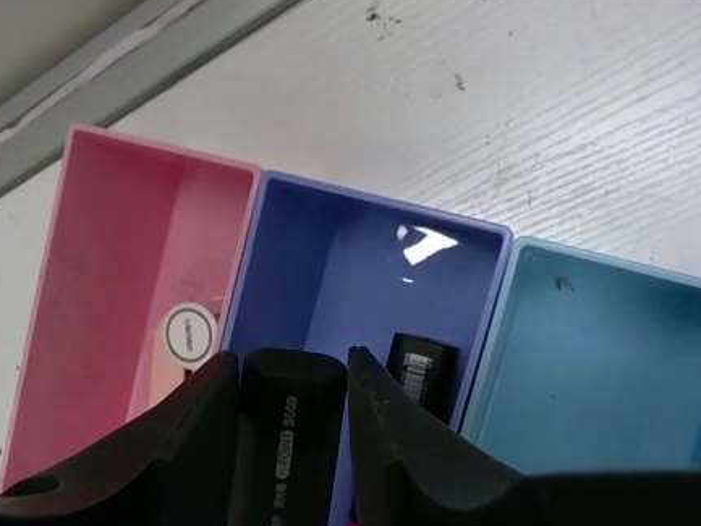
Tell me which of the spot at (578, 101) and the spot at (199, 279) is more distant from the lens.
Checking the spot at (578, 101) against the spot at (199, 279), the farther from the camera turns out to be the spot at (199, 279).
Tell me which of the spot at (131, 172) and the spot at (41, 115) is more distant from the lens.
Checking the spot at (131, 172) against the spot at (41, 115), the farther from the camera turns out to be the spot at (41, 115).
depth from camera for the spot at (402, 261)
From the lens, the spot at (402, 261) is about 0.24 m away.
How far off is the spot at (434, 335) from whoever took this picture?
The z-distance from the camera to the spot at (434, 335) is 0.24 m.
